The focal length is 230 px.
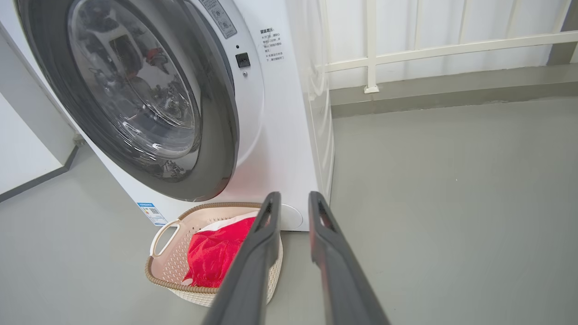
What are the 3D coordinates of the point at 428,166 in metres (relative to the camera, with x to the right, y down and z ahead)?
(0.478, 0.015, 0.779)

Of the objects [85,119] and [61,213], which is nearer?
[85,119]

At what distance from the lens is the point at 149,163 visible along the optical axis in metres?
0.543

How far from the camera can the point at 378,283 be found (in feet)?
1.593

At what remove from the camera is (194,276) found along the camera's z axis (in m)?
0.481

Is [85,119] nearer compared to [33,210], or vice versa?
[85,119]

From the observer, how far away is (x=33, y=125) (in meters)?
1.358

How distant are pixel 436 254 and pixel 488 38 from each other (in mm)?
1183

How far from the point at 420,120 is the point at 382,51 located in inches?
17.20

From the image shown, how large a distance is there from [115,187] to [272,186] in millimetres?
1054

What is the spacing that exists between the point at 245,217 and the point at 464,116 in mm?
1042

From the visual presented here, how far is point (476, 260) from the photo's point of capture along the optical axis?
48.1 centimetres

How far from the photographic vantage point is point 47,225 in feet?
3.259

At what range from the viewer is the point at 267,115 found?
441 mm

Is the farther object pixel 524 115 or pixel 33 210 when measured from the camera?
pixel 33 210

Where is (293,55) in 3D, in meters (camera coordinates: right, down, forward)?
(0.007, -0.169, 0.375)

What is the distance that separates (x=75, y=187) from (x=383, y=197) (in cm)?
162.3

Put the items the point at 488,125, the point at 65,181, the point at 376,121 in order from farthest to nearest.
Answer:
1. the point at 65,181
2. the point at 376,121
3. the point at 488,125

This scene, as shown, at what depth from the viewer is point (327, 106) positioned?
743mm

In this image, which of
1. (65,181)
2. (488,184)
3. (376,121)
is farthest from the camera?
(65,181)

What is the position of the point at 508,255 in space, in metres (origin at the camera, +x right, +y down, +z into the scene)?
(0.487, 0.205, 0.473)

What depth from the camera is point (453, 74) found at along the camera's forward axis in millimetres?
1266

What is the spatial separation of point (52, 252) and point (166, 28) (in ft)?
3.450
